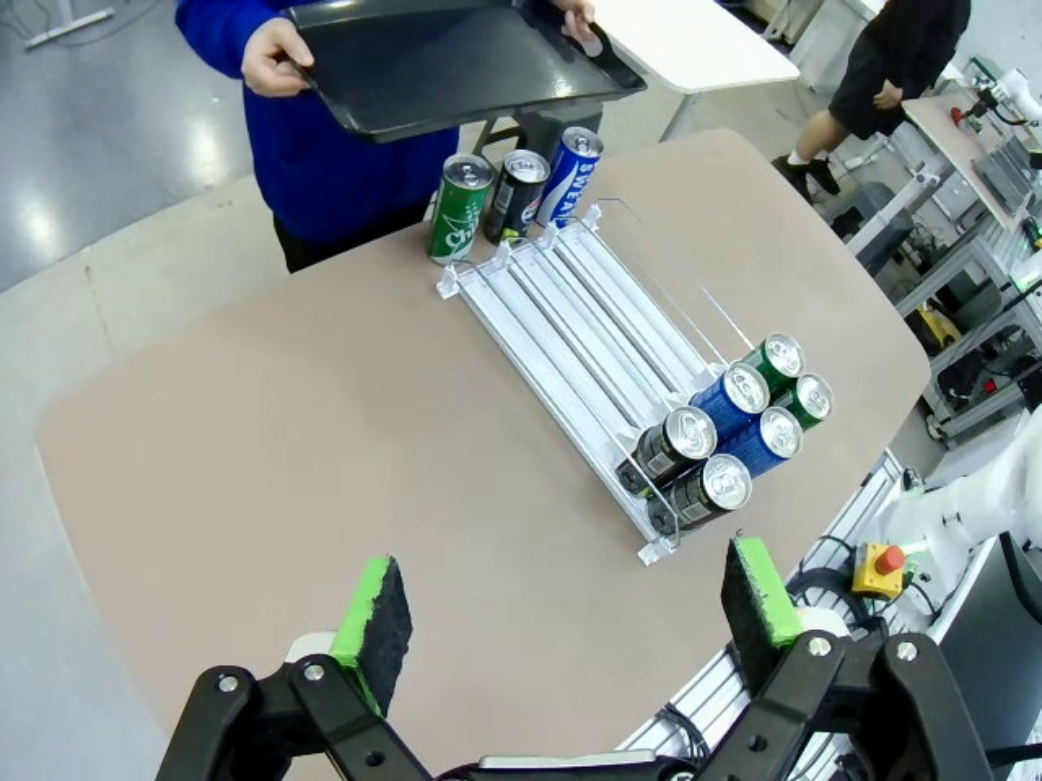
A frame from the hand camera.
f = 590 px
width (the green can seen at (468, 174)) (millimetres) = 48
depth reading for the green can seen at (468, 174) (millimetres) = 563
